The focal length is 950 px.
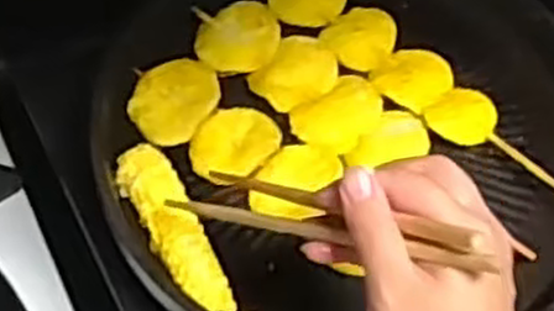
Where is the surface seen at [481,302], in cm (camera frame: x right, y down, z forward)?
(8.4, 6.1, 38.8)

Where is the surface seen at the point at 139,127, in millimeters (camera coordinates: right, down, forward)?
(-89, -18, 613)

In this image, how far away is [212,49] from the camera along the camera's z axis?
65.0cm

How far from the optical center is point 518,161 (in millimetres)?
602

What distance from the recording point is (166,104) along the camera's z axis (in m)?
0.624

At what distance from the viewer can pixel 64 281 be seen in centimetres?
70.6

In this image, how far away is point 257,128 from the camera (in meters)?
0.615

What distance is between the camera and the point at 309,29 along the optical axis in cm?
66.0

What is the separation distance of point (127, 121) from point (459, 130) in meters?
0.216

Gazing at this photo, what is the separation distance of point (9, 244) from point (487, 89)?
1.221 ft

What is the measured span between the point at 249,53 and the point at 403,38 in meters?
0.115

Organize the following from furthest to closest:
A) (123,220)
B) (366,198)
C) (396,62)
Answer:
(396,62), (123,220), (366,198)

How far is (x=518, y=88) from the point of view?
0.647 metres

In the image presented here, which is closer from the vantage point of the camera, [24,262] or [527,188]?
[527,188]

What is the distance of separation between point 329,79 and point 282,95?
3.4 centimetres

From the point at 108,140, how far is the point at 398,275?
0.268 meters

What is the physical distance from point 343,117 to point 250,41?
0.289 feet

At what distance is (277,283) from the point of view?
0.567 meters

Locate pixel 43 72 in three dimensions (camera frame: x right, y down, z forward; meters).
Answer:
(-0.172, -0.061, 0.697)

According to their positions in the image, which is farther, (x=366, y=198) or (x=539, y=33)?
(x=539, y=33)

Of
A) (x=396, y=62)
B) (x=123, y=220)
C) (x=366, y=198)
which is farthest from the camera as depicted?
(x=396, y=62)

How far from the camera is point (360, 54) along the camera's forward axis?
25.51 inches

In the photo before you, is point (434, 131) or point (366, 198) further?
point (434, 131)
